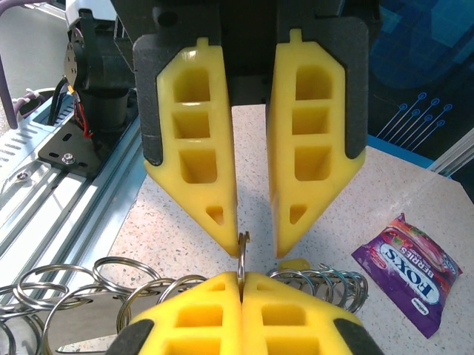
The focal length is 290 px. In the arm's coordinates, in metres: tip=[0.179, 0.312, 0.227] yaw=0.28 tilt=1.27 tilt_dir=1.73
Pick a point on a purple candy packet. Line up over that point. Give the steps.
Purple candy packet: pixel (406, 270)
Going straight down, the gripper lands: below the image
Offset right in the image ≈ 0.326 m
Offset up in the image ≈ 0.157 m
Image right, in the arm's axes = (cos(yaw), sin(yaw)) = (cos(0.28), sin(0.28)) = (0.961, 0.276)
Image up, in the arm's axes = (-sin(yaw), cos(yaw)) = (-0.276, 0.961)
Move = offset right × image right + offset up × image up = 0.326 × (0.961, 0.276) + 0.157 × (-0.276, 0.961) = (0.270, 0.241) m
Target = tip + move = (0.179, 0.312) + (0.270, 0.241) = (0.449, 0.553) m
Length of the move = √(0.270² + 0.241²) = 0.362 m
Lined up before the move (within 0.02 m)? 0.362 ≥ 0.02, so no
